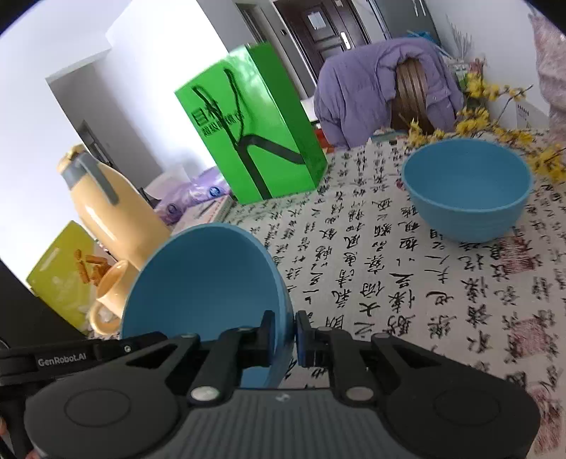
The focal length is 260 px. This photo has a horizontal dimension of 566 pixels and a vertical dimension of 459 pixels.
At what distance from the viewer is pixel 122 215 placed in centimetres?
45.2

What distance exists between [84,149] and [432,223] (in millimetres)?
608

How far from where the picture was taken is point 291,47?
10.803 feet

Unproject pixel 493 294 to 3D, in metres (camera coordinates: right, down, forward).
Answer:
(0.192, 0.036, 0.184)

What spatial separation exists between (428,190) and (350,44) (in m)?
4.520

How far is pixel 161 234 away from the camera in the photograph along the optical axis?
0.532 m

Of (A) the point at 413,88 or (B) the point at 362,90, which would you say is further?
(B) the point at 362,90

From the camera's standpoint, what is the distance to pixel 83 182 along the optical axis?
39.5 centimetres

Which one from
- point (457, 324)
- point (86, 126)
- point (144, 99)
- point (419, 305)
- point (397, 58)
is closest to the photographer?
point (457, 324)

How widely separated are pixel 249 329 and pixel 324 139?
1153mm

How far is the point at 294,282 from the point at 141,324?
0.602 ft

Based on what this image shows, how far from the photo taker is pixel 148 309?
18.1 centimetres

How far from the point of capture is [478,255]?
216 millimetres

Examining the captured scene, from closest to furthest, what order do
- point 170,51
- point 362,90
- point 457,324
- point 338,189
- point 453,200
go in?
point 457,324, point 453,200, point 338,189, point 362,90, point 170,51

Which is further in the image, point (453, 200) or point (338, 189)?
point (338, 189)

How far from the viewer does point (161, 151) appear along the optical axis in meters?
3.178

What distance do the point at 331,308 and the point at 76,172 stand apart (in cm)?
52.7

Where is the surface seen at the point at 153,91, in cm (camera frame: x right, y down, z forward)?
(-159.1, -199.6, 245.6)

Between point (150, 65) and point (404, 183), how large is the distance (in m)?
3.339

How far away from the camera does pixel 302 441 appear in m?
0.041

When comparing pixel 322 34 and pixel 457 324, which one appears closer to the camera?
pixel 457 324

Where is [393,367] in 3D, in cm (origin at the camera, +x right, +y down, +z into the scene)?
(3.1, 3.2, 6.6)

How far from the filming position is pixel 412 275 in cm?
24.3
